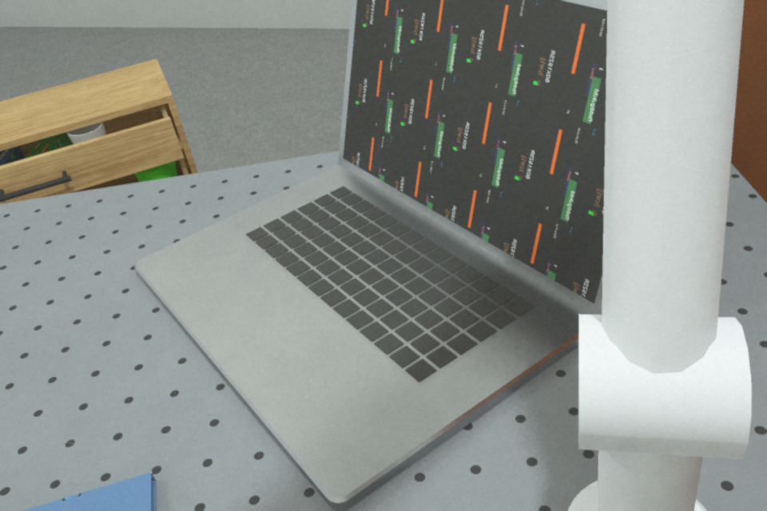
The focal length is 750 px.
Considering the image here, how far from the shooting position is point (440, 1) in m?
0.617

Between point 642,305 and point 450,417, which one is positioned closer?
point 642,305

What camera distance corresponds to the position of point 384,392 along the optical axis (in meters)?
0.515

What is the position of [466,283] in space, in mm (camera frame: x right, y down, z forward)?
(66, 22, 597)

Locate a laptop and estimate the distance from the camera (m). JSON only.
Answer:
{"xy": [414, 239], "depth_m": 0.654}

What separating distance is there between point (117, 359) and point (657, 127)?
0.480 m

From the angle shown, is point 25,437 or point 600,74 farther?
point 25,437

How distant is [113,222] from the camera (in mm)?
782

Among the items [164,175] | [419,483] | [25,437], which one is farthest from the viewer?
[164,175]

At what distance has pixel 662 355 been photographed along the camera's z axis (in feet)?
0.948

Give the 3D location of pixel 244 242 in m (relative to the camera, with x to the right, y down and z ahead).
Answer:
(-0.129, -0.012, 0.692)

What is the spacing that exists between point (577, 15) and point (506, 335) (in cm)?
22.8

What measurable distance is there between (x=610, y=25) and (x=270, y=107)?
236.2 cm

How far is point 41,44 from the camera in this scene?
3.515 m

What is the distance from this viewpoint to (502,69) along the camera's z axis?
574 mm

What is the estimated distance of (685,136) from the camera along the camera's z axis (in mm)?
257

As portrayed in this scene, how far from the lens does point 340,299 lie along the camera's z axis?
603 mm

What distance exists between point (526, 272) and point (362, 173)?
23.1 centimetres
